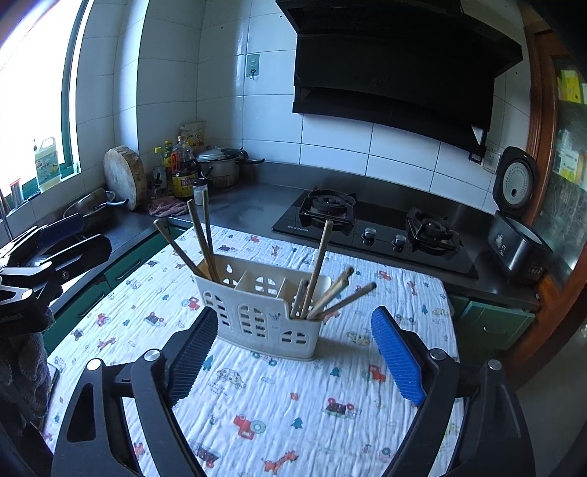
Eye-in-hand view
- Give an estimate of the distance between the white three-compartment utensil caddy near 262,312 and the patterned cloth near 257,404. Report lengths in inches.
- 5.8 inches.
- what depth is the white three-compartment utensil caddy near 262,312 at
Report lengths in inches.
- 11.6 inches.
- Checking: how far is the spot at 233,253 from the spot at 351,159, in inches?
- 28.6 inches.
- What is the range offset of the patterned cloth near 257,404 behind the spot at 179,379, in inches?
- 8.2 inches.
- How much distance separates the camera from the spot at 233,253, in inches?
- 23.5 inches.
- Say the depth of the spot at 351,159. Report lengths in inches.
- 38.8 inches.
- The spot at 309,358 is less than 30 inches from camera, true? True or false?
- True.
